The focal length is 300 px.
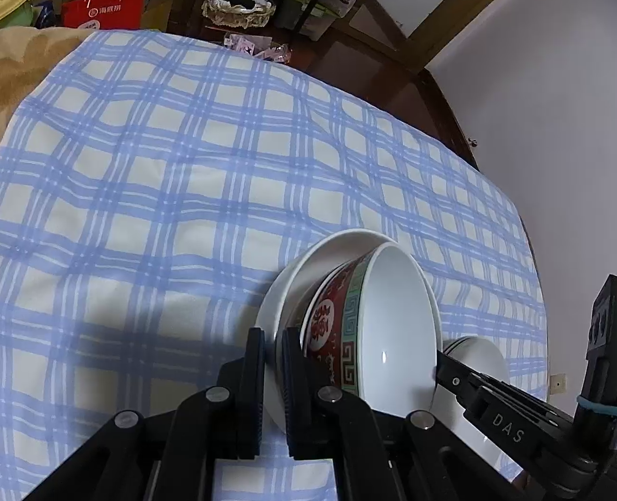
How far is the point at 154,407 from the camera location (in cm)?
14.4

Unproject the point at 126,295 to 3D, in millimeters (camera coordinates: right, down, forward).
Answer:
(-110, 27, 154)

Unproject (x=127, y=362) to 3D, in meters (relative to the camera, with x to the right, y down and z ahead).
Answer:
(-0.107, 0.067, 0.143)

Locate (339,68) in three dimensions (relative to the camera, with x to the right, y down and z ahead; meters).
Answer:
(0.176, -0.910, 1.279)

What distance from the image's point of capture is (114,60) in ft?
0.684

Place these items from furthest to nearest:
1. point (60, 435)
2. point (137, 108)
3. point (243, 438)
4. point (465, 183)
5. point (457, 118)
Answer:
point (457, 118) → point (465, 183) → point (137, 108) → point (60, 435) → point (243, 438)

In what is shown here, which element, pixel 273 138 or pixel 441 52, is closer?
pixel 273 138

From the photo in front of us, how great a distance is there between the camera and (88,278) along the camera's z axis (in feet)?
0.470

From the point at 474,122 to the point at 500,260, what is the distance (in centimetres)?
146.5

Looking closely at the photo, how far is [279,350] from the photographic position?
119 millimetres

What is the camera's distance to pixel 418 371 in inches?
6.91

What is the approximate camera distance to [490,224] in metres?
0.417

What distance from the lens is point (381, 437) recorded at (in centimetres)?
6.0

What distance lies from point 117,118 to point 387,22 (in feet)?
7.034

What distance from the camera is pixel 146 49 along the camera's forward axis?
0.231m

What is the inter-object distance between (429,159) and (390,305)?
294 mm

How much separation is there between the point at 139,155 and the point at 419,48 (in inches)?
83.05

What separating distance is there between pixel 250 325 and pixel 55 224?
15.5 cm

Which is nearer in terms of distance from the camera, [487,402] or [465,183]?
[487,402]

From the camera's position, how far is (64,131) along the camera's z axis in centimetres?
16.3

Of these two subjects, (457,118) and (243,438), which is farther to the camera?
(457,118)

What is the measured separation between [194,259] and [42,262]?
0.353 ft

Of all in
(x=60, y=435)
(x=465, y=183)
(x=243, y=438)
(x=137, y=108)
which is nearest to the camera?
(x=243, y=438)
